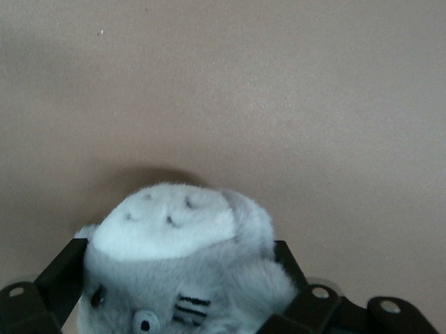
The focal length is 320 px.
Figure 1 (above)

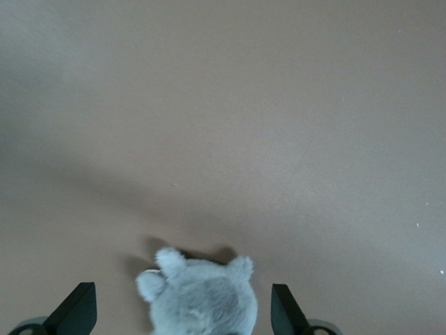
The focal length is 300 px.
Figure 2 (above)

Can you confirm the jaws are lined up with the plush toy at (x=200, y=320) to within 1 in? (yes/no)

No.

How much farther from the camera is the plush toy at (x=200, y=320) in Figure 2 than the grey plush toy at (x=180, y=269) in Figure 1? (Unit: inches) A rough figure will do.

4 in.

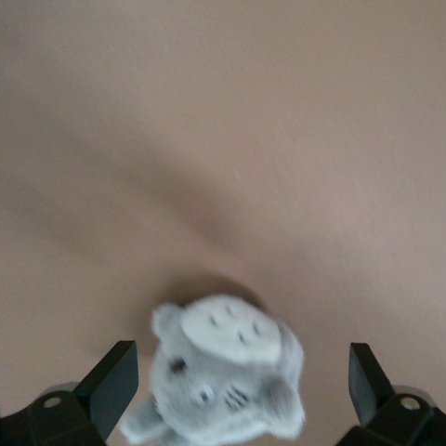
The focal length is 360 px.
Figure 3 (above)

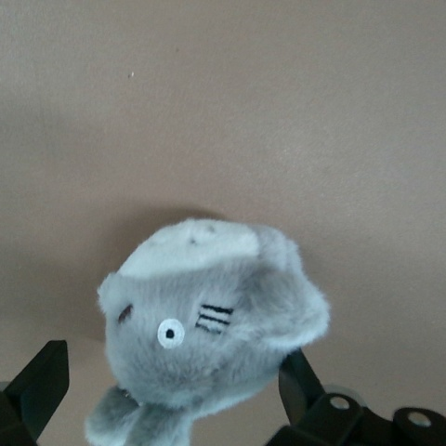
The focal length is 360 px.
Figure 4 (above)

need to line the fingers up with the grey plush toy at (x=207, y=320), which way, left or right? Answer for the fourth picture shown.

Right.

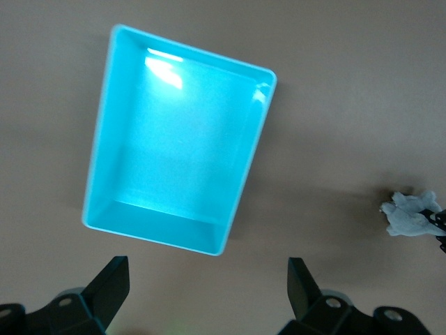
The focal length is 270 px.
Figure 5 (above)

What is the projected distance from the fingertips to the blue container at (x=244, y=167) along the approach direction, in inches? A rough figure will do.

Approx. 11 in.

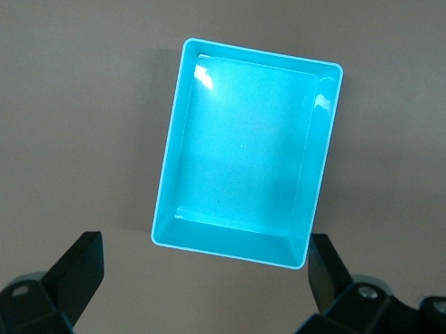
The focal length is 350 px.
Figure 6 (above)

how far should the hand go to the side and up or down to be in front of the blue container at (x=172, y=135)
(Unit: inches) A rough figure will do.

3 in left, then 0 in up.

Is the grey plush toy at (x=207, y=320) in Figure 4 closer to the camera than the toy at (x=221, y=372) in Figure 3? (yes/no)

Yes.

